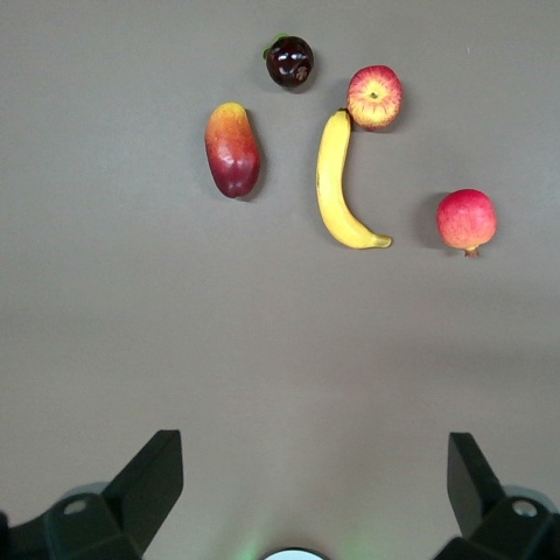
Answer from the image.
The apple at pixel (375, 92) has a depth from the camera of 55 cm.
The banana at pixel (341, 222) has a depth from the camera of 60 cm.
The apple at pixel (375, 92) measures 7 cm across.
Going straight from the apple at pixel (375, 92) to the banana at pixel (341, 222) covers 17 cm.
